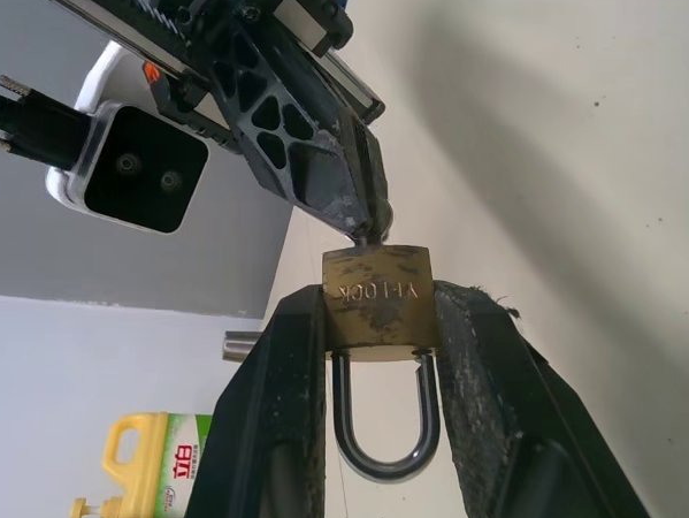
**Question:** Which one's further back, pixel (536, 372) or pixel (360, 327)?
**Answer:** pixel (360, 327)

**Question:** Compute the depth of the brass padlock at (376, 302) in camera coordinates.
**Answer:** 3.7 inches

**Question:** Where along the depth axis is pixel (464, 84), counting from the camera?
**Answer:** 9.1 inches

**Question:** Pick the farther one: pixel (370, 146) or pixel (178, 320).
**Answer:** pixel (178, 320)

